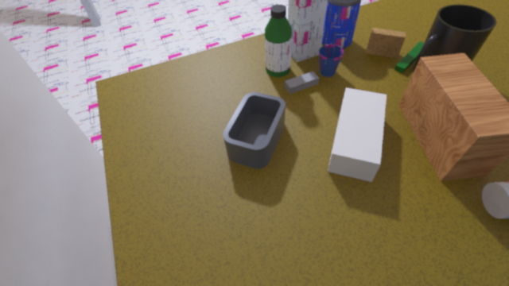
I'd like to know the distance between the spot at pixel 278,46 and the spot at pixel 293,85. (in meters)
0.08 meters
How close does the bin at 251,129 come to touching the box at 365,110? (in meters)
0.09 meters
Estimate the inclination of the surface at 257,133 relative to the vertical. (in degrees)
90 degrees
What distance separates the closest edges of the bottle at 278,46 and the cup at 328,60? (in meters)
0.06 meters
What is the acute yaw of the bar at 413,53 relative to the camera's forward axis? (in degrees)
47 degrees
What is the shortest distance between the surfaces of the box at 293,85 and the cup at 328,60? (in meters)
0.02 meters
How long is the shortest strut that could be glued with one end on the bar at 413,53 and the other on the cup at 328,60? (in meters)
0.12 meters
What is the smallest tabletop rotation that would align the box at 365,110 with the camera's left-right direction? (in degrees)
71 degrees
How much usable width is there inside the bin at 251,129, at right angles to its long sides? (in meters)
0.06 meters
